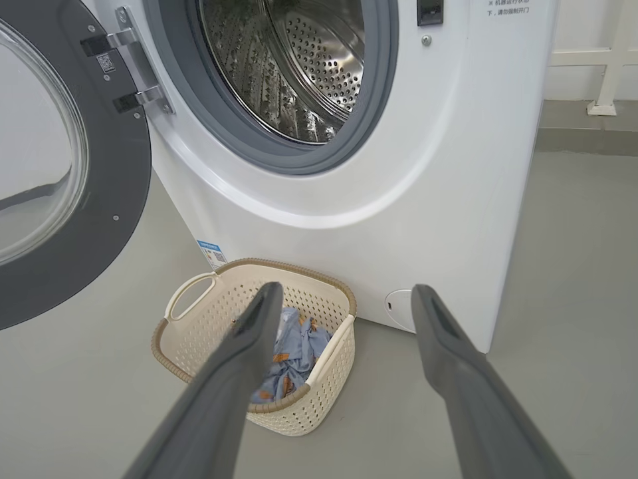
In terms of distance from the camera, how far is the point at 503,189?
30.2cm

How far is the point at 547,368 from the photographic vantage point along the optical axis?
452 mm

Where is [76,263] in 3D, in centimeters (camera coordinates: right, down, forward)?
(-33.9, 3.4, 46.6)

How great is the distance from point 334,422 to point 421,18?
1.625 ft

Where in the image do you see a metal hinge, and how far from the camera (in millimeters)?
(134,66), 437 millimeters

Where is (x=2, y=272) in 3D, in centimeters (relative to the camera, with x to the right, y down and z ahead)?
(-39.8, 4.1, 41.4)

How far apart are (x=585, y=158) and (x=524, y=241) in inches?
17.22

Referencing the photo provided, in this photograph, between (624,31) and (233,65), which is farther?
(624,31)

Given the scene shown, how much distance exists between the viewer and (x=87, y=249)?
1.543 ft

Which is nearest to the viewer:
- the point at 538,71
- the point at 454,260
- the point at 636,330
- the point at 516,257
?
the point at 538,71

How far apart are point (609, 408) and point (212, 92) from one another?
683 mm

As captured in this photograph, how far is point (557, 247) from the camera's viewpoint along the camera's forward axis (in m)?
0.623

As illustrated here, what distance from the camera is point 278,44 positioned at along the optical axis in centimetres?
57.2

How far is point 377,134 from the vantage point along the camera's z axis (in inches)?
13.92

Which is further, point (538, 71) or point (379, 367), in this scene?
point (379, 367)

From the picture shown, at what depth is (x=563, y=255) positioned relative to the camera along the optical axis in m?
0.605

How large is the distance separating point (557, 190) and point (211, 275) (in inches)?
32.00

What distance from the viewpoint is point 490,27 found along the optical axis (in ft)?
0.759
